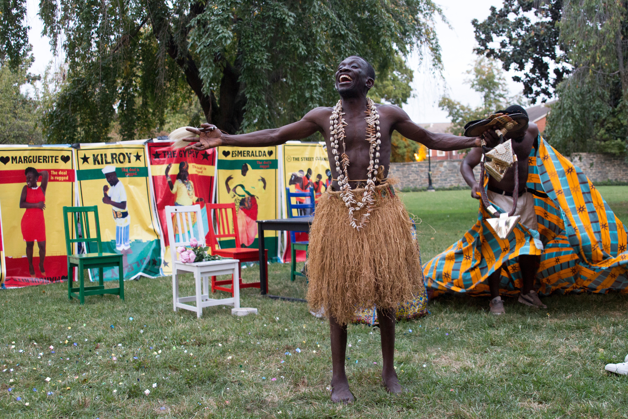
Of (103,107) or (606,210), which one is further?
(103,107)

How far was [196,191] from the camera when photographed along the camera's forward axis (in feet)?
25.6

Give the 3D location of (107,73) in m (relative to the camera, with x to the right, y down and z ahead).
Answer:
(-3.90, -2.57, 9.45)

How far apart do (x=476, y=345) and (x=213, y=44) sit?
626cm

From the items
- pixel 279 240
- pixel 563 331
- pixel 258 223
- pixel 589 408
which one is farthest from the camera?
pixel 279 240

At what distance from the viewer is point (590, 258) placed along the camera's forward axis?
440cm

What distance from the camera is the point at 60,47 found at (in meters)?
8.01

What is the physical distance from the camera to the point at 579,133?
39.7 feet

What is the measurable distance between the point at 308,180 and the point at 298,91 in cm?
156

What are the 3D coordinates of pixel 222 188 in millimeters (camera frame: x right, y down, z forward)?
(-1506, -348, 8234)

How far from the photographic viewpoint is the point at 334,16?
867cm

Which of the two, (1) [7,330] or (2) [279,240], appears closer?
(1) [7,330]

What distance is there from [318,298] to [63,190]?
570cm

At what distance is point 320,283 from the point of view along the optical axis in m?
2.91

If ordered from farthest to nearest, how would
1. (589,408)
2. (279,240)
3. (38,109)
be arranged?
(38,109)
(279,240)
(589,408)

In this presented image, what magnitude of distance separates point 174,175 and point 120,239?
1.25m

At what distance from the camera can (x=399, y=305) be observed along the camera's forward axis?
9.73 feet

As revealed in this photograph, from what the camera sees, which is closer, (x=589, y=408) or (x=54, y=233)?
(x=589, y=408)

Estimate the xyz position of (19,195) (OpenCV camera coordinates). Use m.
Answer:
(-4.13, -0.19, 6.99)

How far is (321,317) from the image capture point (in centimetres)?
465

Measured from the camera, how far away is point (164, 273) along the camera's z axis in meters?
7.54

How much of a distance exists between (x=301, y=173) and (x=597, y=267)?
533 cm

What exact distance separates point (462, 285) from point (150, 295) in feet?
12.0
